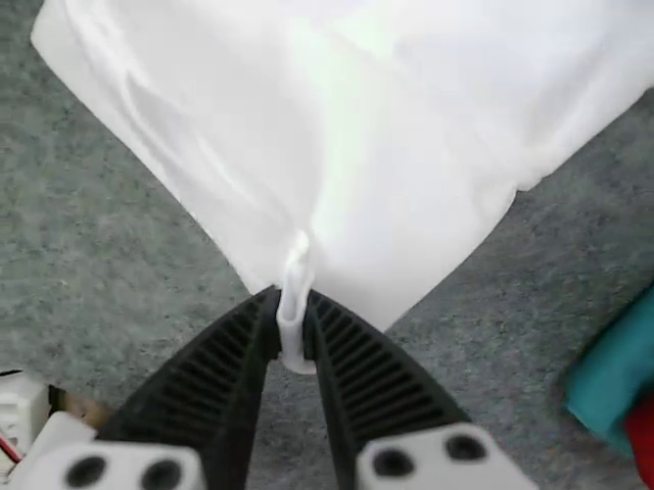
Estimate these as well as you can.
Q1. Between pixel [552, 442] and pixel [215, 264], what's the distance (cm)?
A1. As the crow flies, pixel [552, 442] to pixel [215, 264] is 16.9 centimeters.

Q2. Pixel [369, 301]: more than 25 centimeters from the lens or not? True or false?
A2. false

Q3. Verify: pixel [223, 127] has smaller depth from the camera than pixel [215, 264]. True or false?
A3. true

